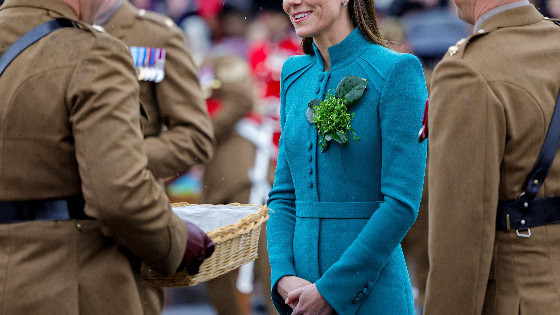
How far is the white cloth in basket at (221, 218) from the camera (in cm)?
685.9
